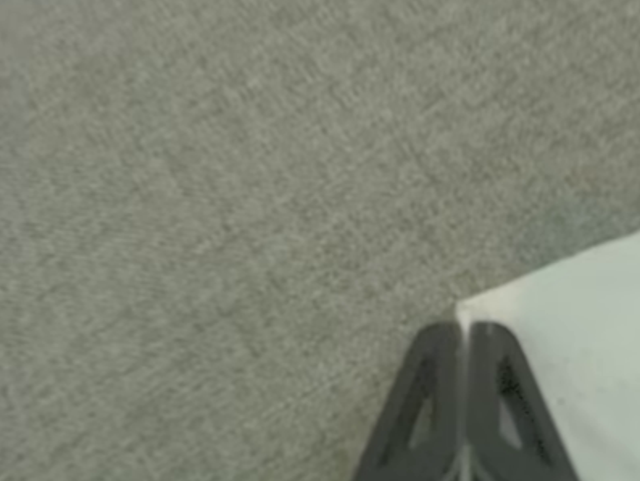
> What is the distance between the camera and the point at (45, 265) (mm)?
Approx. 114 mm
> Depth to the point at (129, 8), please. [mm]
Approx. 125 mm
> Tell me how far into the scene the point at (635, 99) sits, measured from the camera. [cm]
Approx. 9.7 cm
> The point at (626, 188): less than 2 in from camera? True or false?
False
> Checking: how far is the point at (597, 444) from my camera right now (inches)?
Approx. 3.4 in
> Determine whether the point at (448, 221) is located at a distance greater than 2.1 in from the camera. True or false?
True
